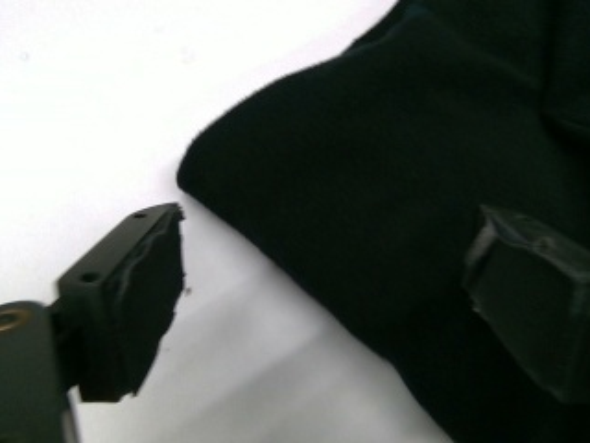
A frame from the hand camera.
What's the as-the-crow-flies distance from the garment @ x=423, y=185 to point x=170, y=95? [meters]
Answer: 0.104m.
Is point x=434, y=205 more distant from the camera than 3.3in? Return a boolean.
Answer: True
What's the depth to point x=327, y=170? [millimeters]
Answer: 132mm.
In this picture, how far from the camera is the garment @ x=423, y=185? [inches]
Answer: 5.3in.
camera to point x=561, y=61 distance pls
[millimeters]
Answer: 167mm.
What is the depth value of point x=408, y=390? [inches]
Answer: 4.2in.
